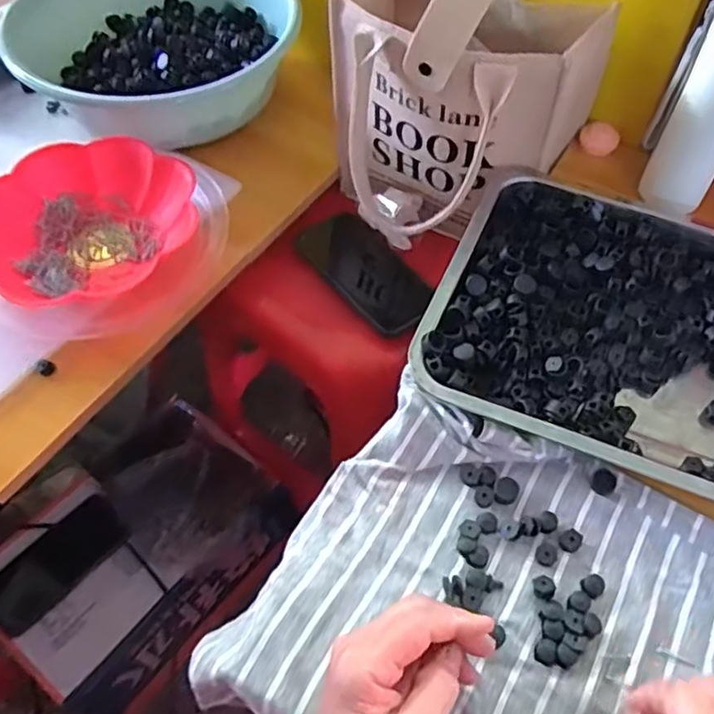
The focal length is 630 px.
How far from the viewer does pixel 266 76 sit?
67.1 cm

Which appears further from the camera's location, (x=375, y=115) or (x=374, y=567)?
(x=375, y=115)

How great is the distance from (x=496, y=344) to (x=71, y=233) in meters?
0.42

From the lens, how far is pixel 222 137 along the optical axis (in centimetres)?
71.9

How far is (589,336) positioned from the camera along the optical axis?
0.49m

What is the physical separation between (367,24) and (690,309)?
1.176 feet

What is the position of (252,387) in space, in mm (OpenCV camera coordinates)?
(-165, 49, 1026)

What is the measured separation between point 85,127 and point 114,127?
6.6 cm

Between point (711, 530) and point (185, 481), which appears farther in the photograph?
point (185, 481)

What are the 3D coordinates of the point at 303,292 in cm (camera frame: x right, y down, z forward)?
(-5.8, -7.0, 69.8)

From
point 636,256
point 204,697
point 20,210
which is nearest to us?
point 204,697

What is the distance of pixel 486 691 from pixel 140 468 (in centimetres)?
56.2

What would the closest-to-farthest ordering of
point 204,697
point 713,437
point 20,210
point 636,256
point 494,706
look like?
point 494,706, point 204,697, point 713,437, point 636,256, point 20,210

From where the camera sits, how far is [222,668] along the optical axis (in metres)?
0.39

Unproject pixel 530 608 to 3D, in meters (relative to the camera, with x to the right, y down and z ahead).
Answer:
(0.110, 0.159, 0.395)

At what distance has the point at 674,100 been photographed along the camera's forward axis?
0.53 meters

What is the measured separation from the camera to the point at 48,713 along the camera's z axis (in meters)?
0.85

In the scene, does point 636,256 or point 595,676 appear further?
point 636,256

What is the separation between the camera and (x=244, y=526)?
78.3 centimetres

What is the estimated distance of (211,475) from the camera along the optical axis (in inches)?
30.86

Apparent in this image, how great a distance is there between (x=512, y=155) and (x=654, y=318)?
0.19 metres

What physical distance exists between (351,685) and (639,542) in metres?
0.22

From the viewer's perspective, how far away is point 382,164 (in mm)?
653
